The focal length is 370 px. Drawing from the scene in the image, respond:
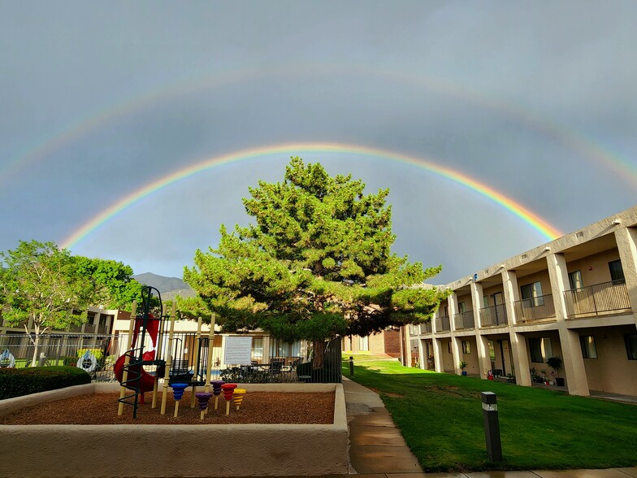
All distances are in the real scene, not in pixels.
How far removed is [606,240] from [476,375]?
47.7 feet

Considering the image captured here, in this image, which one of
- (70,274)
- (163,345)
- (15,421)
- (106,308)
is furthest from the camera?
(106,308)

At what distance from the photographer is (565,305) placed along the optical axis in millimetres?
16359

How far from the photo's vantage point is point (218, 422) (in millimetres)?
6957

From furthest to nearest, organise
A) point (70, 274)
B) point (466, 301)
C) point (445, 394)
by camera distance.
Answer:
point (70, 274)
point (466, 301)
point (445, 394)

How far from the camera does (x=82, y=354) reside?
61.9 ft

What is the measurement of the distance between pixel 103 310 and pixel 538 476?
59073 millimetres

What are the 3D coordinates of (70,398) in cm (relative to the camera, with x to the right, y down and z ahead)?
(-633, 407, 942)

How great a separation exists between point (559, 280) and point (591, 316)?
6.32 ft

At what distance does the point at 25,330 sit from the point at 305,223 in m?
36.1

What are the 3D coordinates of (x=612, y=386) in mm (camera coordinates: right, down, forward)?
(13006, 6530, 16359)

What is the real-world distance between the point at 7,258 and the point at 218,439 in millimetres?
36643

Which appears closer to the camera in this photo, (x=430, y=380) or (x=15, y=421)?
(x=15, y=421)

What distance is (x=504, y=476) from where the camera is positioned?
215 inches

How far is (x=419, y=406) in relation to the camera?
11.2m

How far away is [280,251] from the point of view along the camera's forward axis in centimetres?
1730

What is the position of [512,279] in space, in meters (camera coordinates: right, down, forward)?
(10.70, 2.22, 20.39)

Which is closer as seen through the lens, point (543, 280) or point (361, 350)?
point (543, 280)

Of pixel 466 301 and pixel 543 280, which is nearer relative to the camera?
pixel 543 280

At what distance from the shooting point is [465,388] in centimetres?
1706

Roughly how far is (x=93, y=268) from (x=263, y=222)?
1944 inches

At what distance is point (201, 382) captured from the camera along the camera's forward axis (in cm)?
857

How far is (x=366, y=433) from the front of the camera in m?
7.98
